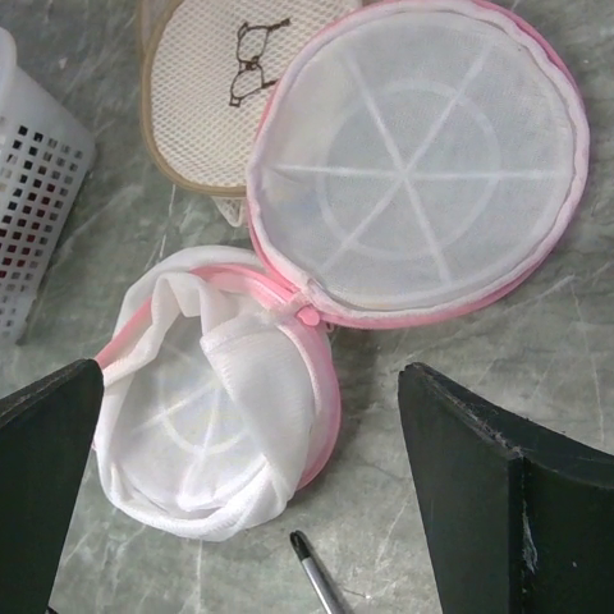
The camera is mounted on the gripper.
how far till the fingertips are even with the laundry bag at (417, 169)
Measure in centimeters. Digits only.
14.9

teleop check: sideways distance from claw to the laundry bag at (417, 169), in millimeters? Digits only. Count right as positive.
79

